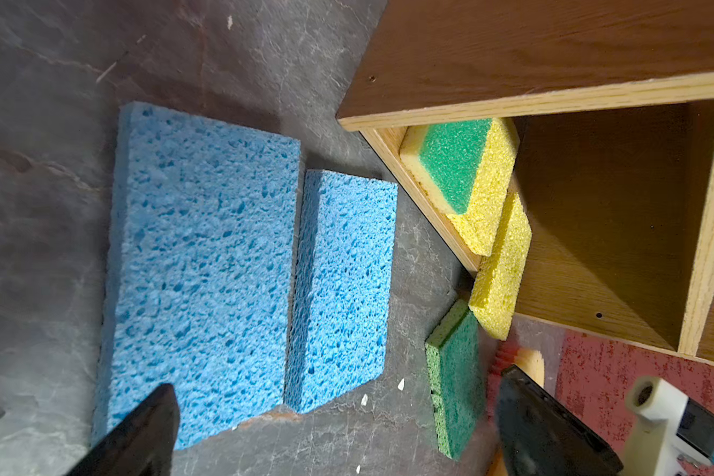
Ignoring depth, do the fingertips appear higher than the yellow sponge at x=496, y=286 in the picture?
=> no
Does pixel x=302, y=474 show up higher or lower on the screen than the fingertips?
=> lower
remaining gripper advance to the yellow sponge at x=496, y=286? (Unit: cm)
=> 20.2
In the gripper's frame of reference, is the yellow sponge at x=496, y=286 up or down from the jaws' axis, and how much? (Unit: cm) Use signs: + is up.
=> -13.4
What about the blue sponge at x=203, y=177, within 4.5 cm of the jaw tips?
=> no
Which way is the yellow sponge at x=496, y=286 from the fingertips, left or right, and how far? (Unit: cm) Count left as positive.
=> -15.2
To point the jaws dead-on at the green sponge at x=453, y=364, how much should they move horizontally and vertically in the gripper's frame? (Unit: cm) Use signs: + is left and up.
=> [-10.6, -18.0]
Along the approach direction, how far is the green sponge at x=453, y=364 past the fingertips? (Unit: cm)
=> 15.9
